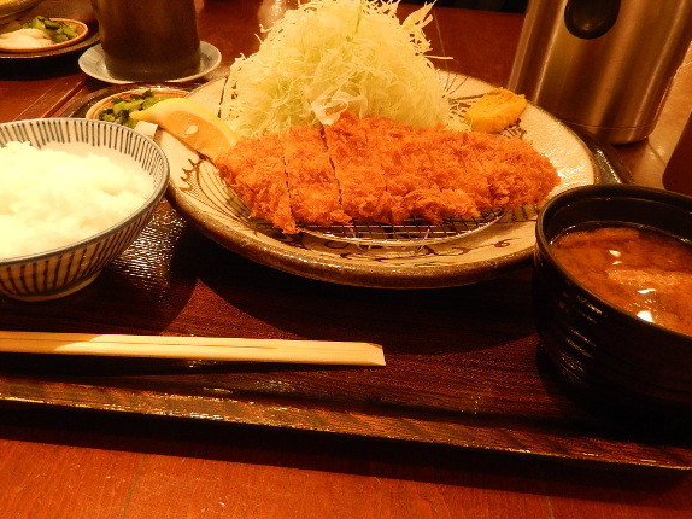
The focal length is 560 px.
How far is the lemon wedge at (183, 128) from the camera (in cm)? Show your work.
Endpoints: (130, 115), (236, 141)
Real span: about 6.3 cm
Span in pixels = sqrt((236 - 130)^2 + (141 - 115)^2) = 109 px
Distance = focal length * real span / span in pixels = 560 * 6.3 / 109 = 32.4 cm
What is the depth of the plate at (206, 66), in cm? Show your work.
Endpoints: (78, 65), (221, 61)
Real span: about 12.8 cm
Span in pixels = sqrt((221 - 78)^2 + (65 - 61)^2) = 143 px
Distance = focal length * real span / span in pixels = 560 * 12.8 / 143 = 50.1 cm
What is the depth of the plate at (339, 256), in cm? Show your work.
Endpoints: (203, 234), (595, 152)
Real span: about 25.1 cm
Span in pixels = sqrt((595 - 203)^2 + (234 - 152)^2) = 400 px
Distance = focal length * real span / span in pixels = 560 * 25.1 / 400 = 35.1 cm
